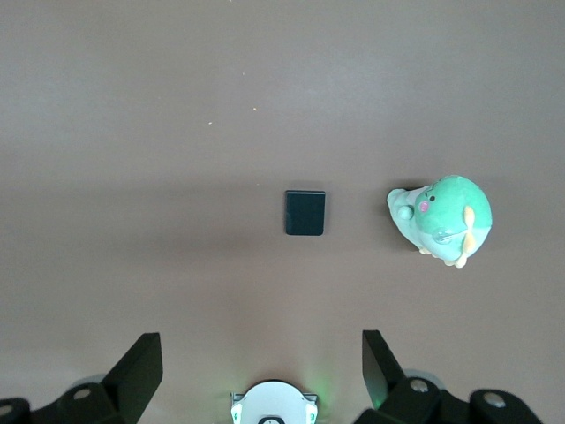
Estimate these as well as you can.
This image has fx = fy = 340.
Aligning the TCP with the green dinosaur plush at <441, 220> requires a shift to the right.
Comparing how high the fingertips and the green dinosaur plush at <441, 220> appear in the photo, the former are lower.
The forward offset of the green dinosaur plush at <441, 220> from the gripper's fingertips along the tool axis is 12.2 inches.
